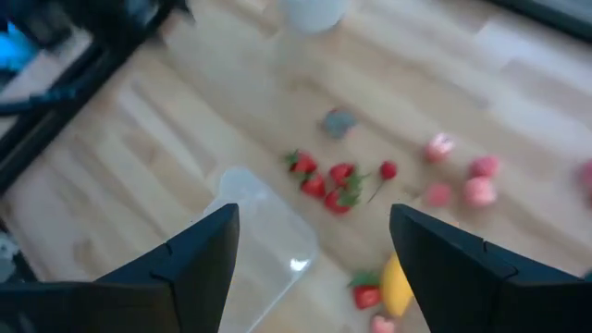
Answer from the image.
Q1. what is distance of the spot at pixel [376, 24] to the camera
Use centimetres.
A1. About 44.4 cm

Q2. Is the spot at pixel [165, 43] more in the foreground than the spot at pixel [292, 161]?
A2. No

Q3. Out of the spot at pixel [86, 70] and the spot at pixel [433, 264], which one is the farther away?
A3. The spot at pixel [86, 70]

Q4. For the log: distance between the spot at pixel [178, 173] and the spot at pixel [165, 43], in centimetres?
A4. About 24.7 cm

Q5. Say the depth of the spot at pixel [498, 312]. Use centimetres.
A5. About 6.1 cm

